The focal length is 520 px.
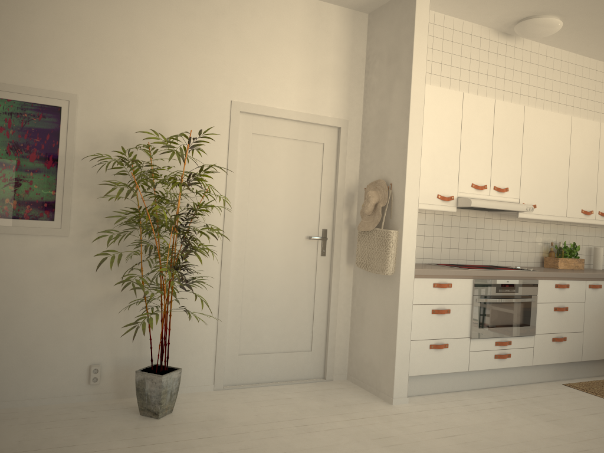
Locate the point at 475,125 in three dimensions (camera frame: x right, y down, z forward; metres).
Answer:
(1.40, -0.79, 4.22)

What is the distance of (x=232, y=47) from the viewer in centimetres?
367

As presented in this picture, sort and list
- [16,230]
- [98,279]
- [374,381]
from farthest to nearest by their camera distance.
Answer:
[374,381], [98,279], [16,230]

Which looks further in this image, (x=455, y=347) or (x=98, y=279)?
(x=455, y=347)

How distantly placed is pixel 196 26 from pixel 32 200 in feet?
5.10

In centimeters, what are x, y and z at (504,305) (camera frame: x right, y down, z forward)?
(158, 65, 407)

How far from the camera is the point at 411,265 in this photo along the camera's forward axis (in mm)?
3625

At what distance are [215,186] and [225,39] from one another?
103 centimetres

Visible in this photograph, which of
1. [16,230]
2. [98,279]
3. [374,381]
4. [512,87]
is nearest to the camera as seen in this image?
[16,230]

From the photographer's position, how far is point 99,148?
330cm

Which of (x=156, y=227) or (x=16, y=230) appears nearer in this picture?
(x=16, y=230)

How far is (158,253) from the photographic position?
3.00 m

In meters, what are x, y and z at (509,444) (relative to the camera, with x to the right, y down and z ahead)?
(1.19, 1.27, 3.01)

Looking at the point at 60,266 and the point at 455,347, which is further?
the point at 455,347

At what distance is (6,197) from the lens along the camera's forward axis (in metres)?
3.07

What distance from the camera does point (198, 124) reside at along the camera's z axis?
357 cm

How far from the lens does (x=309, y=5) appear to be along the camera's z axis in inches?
155

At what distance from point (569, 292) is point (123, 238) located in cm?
360

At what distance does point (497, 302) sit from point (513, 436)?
1145 millimetres

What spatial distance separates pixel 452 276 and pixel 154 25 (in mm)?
2720

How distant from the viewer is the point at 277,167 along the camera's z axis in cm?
387

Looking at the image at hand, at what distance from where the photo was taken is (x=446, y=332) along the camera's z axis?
151 inches

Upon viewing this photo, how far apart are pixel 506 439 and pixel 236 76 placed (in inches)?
114
